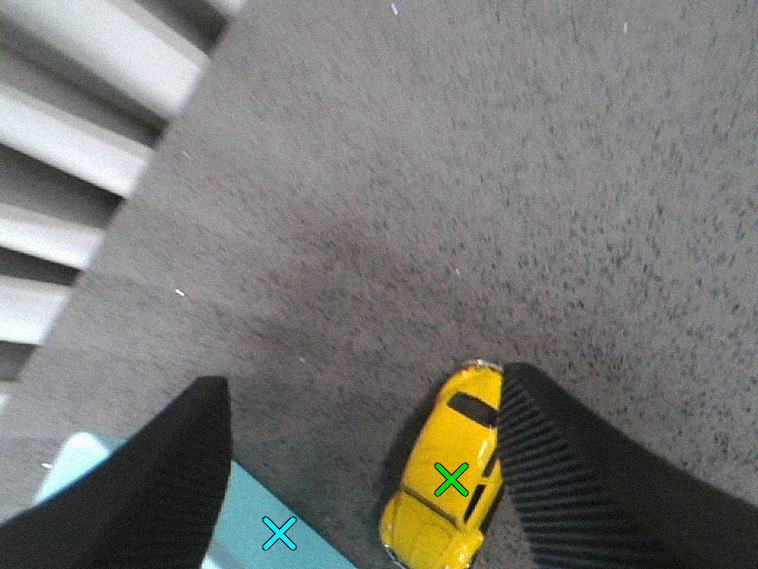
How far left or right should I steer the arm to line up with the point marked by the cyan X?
Left by 5.1 centimeters
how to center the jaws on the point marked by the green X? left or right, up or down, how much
Right by 3.7 centimeters, down by 12.5 centimeters
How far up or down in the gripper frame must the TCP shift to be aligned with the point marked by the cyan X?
Down by 17.6 centimeters
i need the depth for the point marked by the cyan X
Around 31.6 centimeters
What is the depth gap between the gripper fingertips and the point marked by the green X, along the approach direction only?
Around 12.9 centimeters
